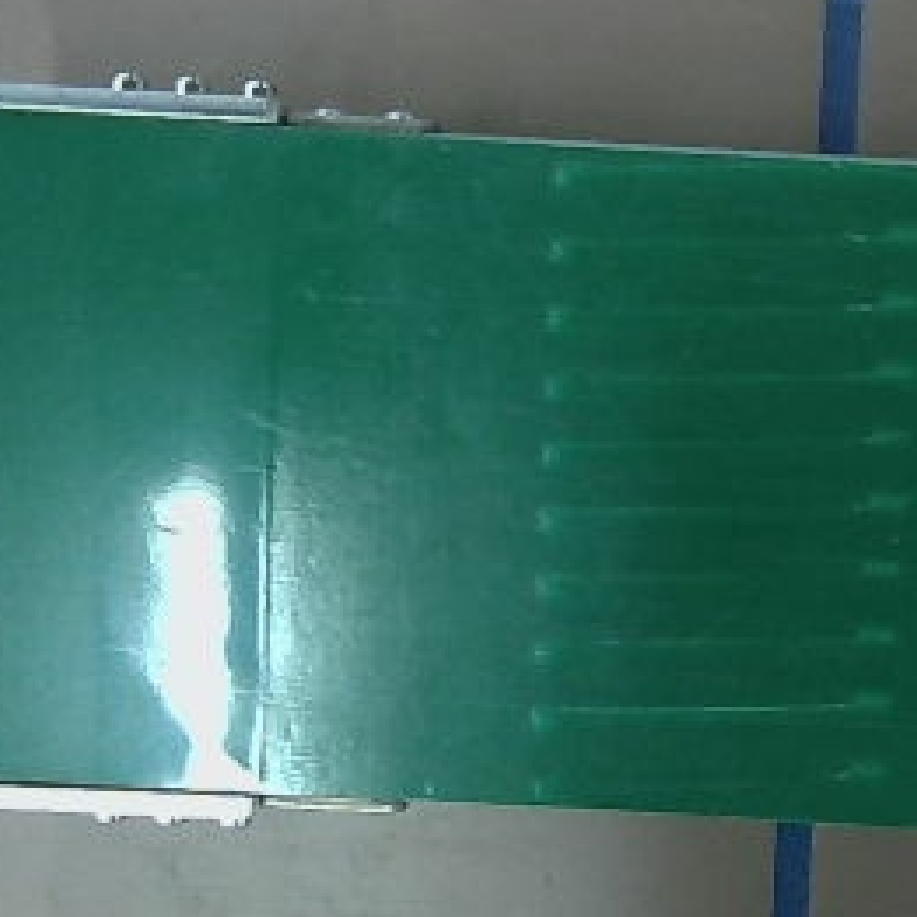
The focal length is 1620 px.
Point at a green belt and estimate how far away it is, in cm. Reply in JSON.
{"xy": [915, 526], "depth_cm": 36.1}
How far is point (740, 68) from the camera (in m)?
0.419
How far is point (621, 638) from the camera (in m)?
0.363
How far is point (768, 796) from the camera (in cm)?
36.6
